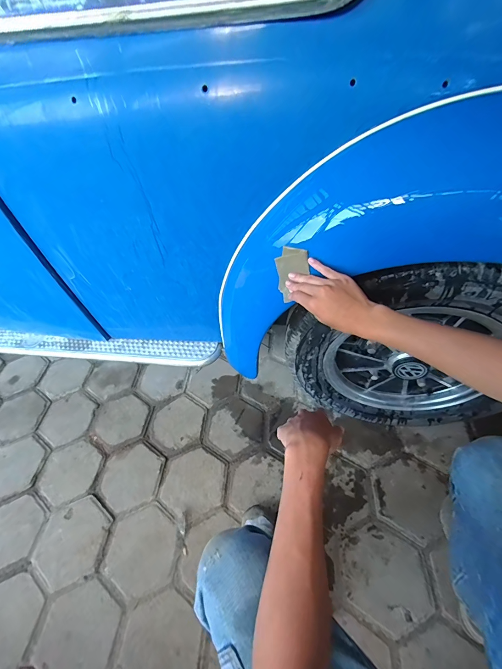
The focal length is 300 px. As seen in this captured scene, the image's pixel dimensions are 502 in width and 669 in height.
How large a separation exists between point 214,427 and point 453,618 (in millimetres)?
722

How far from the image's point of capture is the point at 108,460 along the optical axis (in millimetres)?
970

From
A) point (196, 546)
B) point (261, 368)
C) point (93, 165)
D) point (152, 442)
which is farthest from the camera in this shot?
point (261, 368)

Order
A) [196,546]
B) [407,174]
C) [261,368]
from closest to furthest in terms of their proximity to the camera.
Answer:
1. [407,174]
2. [196,546]
3. [261,368]

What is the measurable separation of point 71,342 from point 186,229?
0.647 meters

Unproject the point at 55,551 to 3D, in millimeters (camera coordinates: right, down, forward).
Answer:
(-524, 581, 816)

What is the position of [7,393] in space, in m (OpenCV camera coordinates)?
(-0.927, 0.226, 1.158)

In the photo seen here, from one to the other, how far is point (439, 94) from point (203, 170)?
14.42 inches

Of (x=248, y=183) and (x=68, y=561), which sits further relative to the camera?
(x=68, y=561)

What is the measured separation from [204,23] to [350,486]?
995mm

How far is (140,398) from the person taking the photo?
3.618 feet

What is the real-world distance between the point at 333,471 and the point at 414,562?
25.7 centimetres

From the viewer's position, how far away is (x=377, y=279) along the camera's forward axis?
0.566 m

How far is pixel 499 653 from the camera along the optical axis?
0.361 m

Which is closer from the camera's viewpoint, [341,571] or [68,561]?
[341,571]

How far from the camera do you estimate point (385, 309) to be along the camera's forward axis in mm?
444

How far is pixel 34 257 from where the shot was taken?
68.8 centimetres

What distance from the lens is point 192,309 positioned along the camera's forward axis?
0.780m

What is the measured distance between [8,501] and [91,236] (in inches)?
33.70

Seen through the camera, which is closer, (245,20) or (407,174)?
(245,20)

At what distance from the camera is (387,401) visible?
879 mm

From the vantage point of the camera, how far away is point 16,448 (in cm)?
102.3

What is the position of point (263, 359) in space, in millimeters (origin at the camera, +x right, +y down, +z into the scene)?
(48, 96, 1154)
